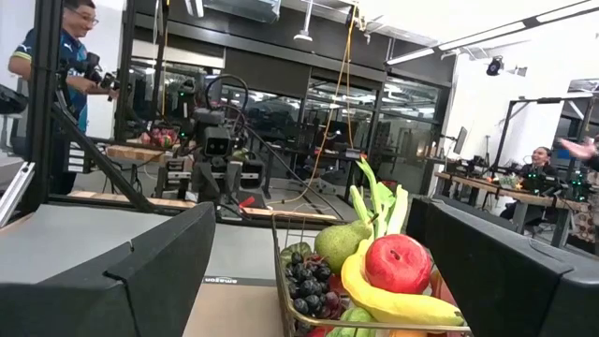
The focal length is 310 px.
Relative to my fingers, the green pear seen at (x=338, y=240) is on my right.
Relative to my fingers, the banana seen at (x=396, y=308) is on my right.
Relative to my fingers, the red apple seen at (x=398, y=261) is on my right.
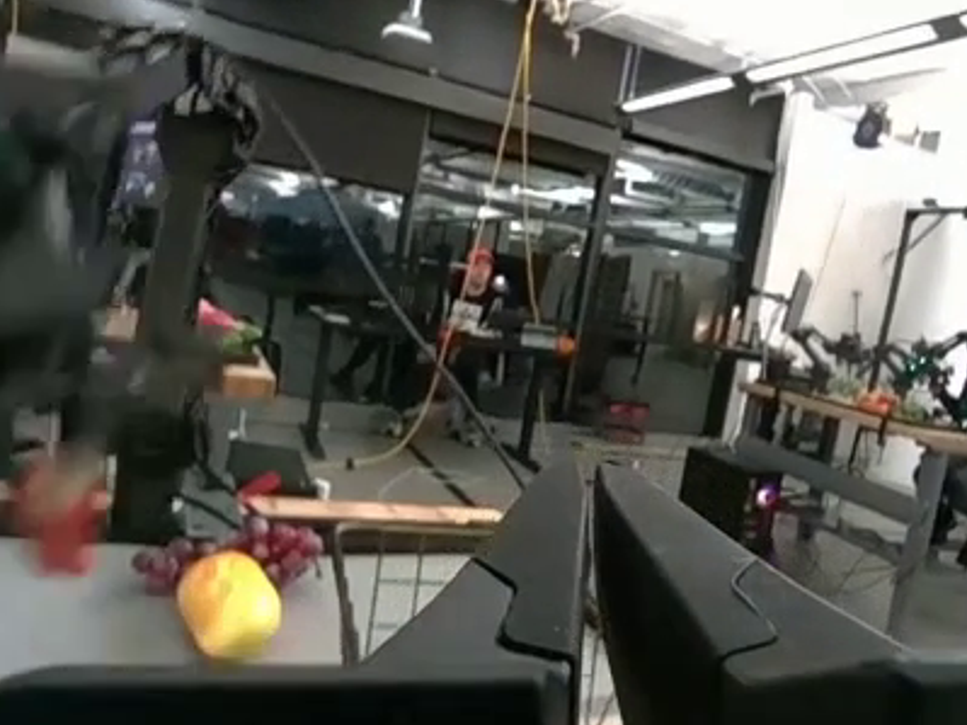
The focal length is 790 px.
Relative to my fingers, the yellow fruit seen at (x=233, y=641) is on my left.
